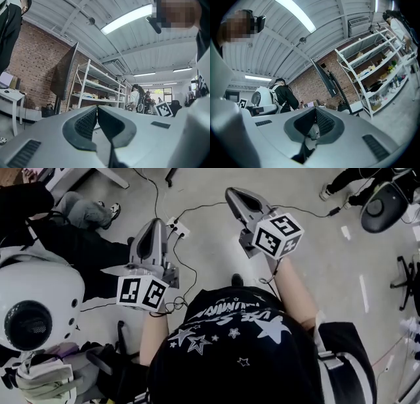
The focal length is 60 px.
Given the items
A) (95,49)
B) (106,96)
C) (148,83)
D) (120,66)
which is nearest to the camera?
(95,49)

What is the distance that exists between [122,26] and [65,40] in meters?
1.773

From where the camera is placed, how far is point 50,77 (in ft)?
3.913

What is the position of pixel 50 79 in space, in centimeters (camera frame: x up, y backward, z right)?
(7.2, -120.4, -140.4)

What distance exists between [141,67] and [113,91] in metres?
2.042

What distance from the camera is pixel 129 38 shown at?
5.099ft

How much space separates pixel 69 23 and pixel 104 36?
1121 mm

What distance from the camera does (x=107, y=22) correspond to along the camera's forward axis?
3.672ft

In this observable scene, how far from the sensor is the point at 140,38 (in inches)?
58.13

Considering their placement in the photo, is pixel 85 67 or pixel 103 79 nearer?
pixel 85 67

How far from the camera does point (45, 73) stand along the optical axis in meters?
1.083

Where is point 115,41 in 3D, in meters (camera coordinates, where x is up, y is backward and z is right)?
(1.393, -1.735, 0.395)

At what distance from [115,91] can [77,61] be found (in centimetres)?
191.2

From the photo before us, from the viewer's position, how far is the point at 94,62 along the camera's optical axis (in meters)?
2.473

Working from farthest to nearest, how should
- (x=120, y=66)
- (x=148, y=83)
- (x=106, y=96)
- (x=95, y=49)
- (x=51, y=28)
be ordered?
(x=148, y=83)
(x=106, y=96)
(x=120, y=66)
(x=95, y=49)
(x=51, y=28)

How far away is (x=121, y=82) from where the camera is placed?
3.934m

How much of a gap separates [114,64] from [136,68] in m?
1.470

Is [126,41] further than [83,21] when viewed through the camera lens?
Yes

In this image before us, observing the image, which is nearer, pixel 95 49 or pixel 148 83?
pixel 95 49

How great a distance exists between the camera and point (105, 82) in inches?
118.00

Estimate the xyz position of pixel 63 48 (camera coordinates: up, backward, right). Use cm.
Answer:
(108.7, -140.2, -126.9)

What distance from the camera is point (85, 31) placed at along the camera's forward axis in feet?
4.526

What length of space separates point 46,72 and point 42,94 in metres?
0.579
